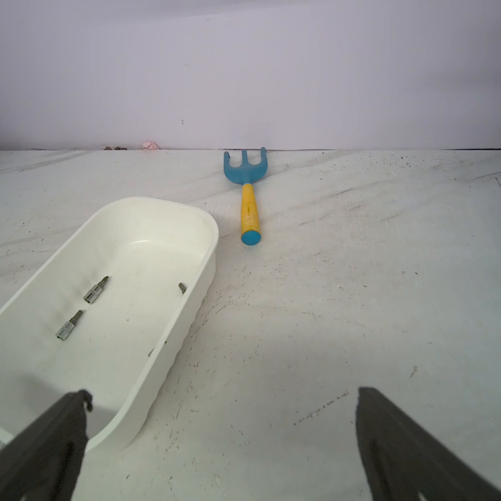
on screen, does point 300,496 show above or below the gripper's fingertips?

In the photo, point 300,496 is below the gripper's fingertips.

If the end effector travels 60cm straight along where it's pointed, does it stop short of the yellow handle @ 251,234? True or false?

False

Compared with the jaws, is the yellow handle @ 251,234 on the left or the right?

Easy: right.

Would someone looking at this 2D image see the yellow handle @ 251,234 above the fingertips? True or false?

True.

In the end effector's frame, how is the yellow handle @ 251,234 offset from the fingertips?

Go 4.1cm to the right, 5.9cm down and 26.2cm forward.

